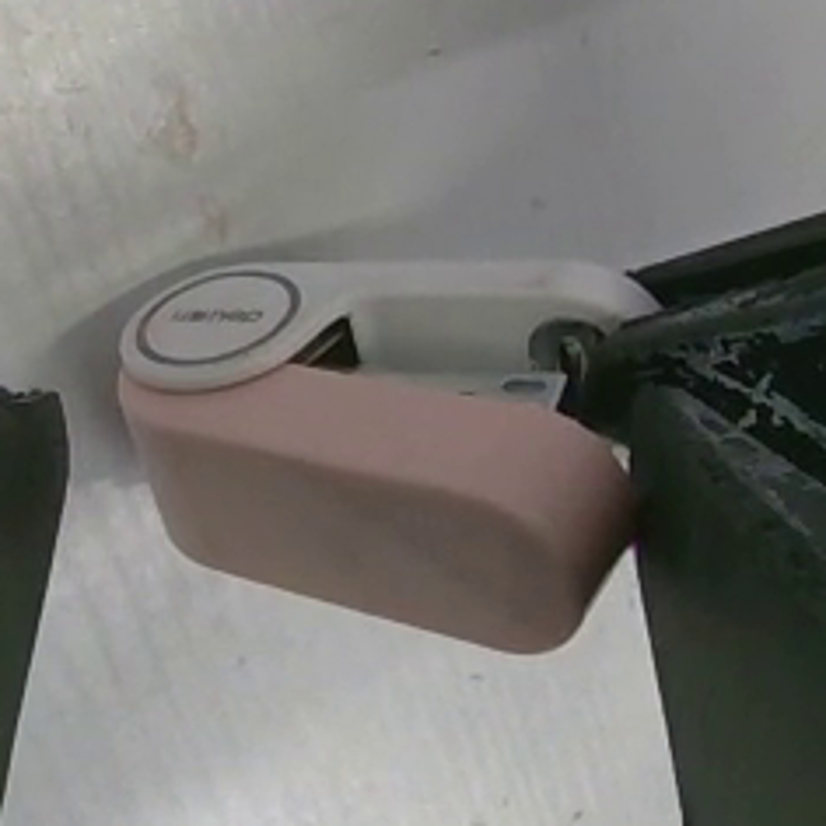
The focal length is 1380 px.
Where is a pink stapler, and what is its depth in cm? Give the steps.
Position in the image: (351, 428)
Endpoints: (126, 414), (620, 466)
Size in the image = √((620 − 126)² + (466 − 414)²) = 497 px
Physical size ≈ 5.7 cm
Distance = focal length × physical size / size in the image = 1380 × 5.7 / 497 = 15.8 cm
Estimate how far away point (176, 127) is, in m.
0.183
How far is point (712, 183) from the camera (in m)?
0.233
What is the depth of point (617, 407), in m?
0.155
